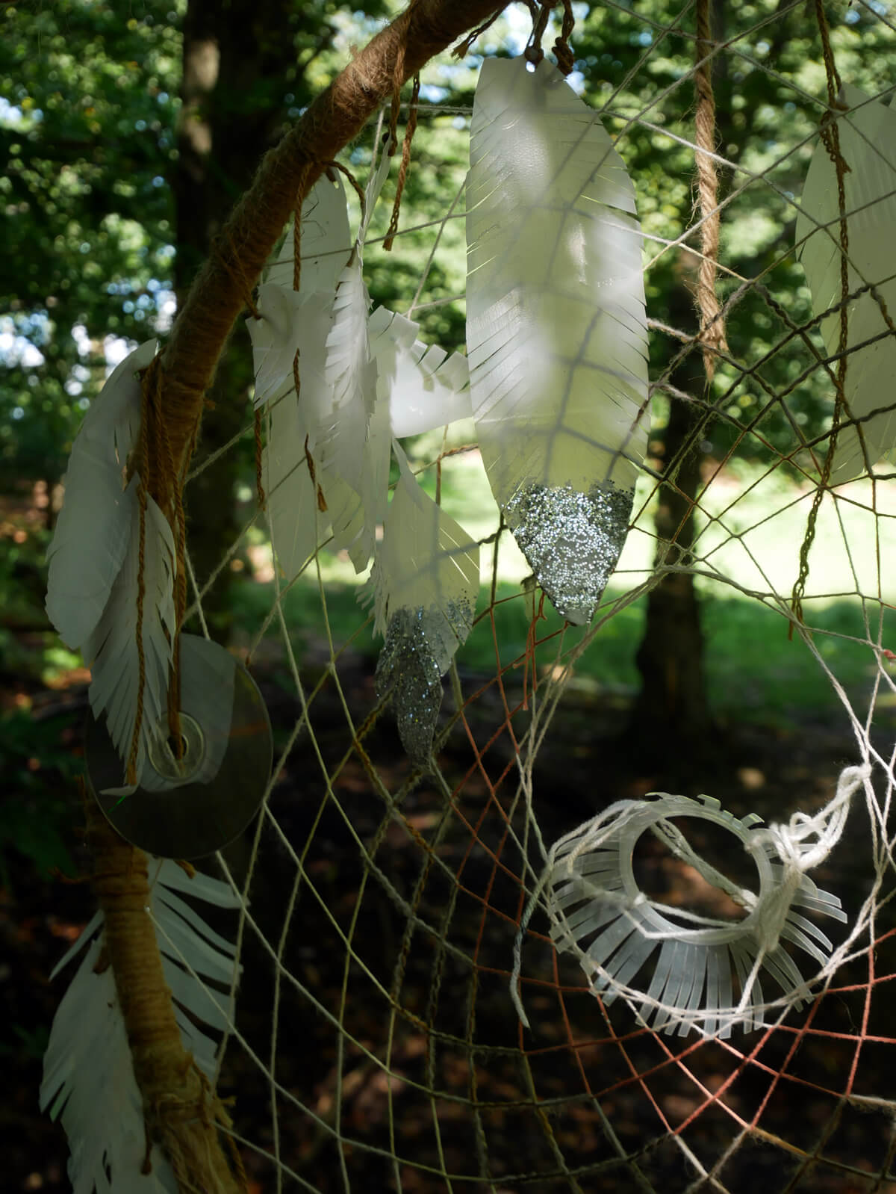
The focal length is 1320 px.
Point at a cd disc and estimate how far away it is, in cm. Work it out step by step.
Location: (204, 763)
Edges: (142, 849), (245, 670)
Size in the image = √((245 − 142)² + (849 − 670)²) = 207 px
Physical size ≈ 11.4 cm
Depth = focal length × physical size ÷ size in the image = 1320 × 11.4 ÷ 207 = 72.7 cm
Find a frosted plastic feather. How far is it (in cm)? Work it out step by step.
Location: (552, 325)
Edges: (524, 62), (581, 621)
Size in the image = √((581 − 524)² + (621 − 62)²) = 562 px
Physical size ≈ 27.6 cm
Depth = focal length × physical size ÷ size in the image = 1320 × 27.6 ÷ 562 = 64.8 cm
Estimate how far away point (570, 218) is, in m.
0.65
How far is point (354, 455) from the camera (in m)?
0.67
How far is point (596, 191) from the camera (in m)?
0.65
